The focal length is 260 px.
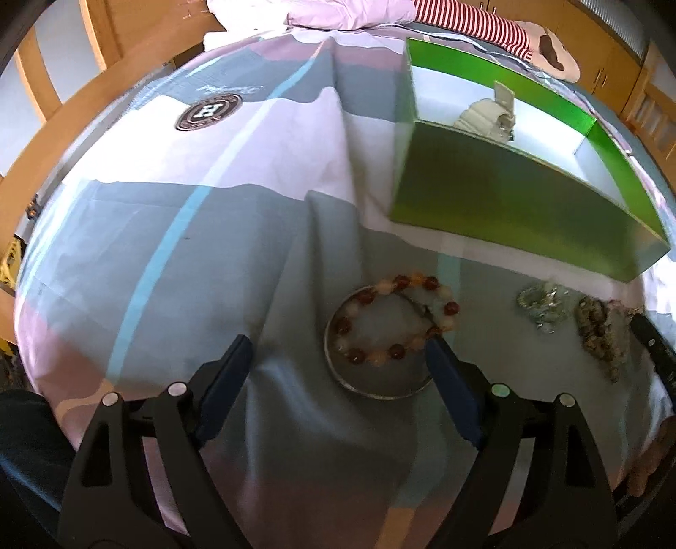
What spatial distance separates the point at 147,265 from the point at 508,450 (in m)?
0.20

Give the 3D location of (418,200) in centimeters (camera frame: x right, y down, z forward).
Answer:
(4.4, -3.7, 13.4)

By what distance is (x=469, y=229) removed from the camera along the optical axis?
5.69 inches

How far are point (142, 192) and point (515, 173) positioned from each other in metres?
0.27

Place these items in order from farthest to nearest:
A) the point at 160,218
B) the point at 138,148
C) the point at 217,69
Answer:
the point at 217,69
the point at 138,148
the point at 160,218

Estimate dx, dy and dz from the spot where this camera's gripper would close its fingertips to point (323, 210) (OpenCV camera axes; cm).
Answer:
(-0.8, -6.7, 1.5)

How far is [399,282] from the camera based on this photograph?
0.13 meters

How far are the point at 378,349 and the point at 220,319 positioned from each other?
0.08 m

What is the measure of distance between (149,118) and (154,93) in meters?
0.10

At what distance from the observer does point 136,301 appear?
0.419 ft

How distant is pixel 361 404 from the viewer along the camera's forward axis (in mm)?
109

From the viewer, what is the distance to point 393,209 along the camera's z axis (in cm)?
14.6

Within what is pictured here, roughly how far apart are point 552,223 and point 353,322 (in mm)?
135

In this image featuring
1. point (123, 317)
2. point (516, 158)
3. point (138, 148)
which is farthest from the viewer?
point (138, 148)

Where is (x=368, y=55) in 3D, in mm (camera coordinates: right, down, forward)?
(47, -343, 312)

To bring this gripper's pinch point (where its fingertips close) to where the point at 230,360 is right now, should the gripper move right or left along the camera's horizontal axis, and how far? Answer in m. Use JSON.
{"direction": "left", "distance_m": 0.042}

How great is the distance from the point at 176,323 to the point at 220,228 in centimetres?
6.6

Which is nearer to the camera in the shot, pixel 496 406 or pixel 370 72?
pixel 496 406

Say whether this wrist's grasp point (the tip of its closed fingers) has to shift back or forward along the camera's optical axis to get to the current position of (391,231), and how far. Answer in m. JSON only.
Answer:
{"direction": "forward", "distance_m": 0.022}

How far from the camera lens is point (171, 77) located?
264 millimetres

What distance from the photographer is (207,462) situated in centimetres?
9.0

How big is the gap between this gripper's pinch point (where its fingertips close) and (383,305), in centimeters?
2.8

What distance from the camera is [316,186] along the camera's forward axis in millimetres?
156

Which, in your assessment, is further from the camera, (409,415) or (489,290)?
(489,290)

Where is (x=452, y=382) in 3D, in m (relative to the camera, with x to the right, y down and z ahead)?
(0.042, 0.042, 0.082)

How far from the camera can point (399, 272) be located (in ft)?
0.46

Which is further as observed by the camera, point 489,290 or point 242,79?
point 242,79
